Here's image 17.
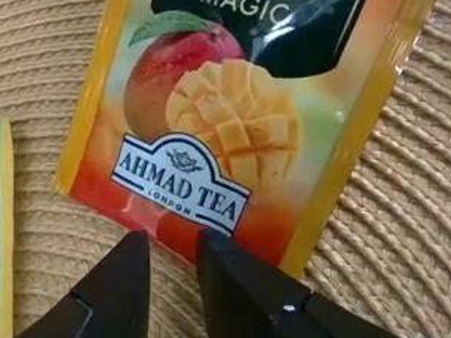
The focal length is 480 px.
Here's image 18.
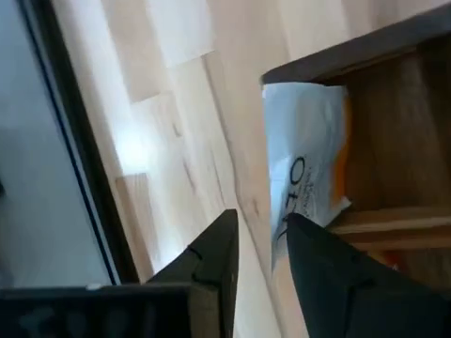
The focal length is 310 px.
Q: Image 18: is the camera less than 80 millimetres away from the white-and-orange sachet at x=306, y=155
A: no
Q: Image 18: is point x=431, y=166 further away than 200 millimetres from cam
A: no
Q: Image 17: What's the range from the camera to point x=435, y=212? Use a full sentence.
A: The picture puts point x=435, y=212 at a depth of 96 millimetres.
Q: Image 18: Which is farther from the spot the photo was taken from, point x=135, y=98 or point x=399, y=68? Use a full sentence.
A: Of point x=135, y=98 and point x=399, y=68, the more distant from the viewpoint is point x=135, y=98.
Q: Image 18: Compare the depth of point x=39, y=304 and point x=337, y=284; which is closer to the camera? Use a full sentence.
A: Depth-wise, of point x=39, y=304 and point x=337, y=284, the nearer is point x=39, y=304.
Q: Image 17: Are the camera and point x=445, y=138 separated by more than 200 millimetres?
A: no
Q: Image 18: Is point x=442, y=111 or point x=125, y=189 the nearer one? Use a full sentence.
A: Of point x=442, y=111 and point x=125, y=189, the shallower in depth is point x=442, y=111.
